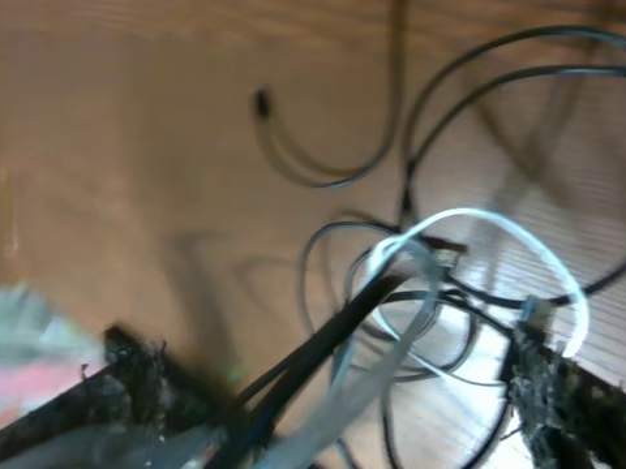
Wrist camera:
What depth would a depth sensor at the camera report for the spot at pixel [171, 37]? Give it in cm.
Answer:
43.2 centimetres
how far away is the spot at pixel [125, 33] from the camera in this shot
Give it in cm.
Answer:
47.7 centimetres
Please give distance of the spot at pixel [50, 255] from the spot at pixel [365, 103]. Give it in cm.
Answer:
63.2 centimetres
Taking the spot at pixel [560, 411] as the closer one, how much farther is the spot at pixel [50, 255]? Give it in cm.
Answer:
64.5 centimetres
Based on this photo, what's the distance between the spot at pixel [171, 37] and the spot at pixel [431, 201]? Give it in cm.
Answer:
31.8 centimetres
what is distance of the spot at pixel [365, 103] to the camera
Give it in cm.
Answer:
31.5 centimetres
